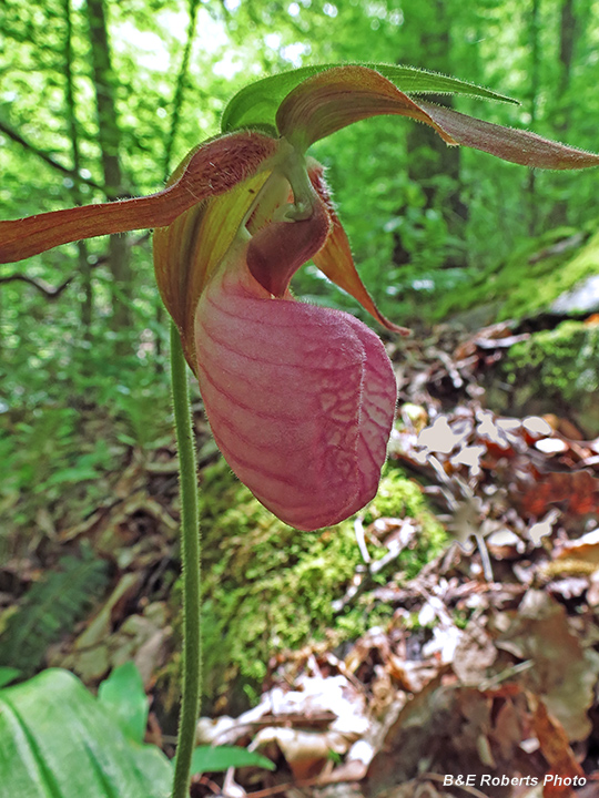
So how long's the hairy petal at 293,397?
approx. 4.6 centimeters
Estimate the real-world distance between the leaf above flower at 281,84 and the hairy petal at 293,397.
approx. 5.7 centimeters
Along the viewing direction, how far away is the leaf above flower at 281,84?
approx. 10.6 centimeters
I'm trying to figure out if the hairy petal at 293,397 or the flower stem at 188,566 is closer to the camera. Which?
the hairy petal
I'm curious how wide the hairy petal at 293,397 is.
approx. 3.1 centimeters
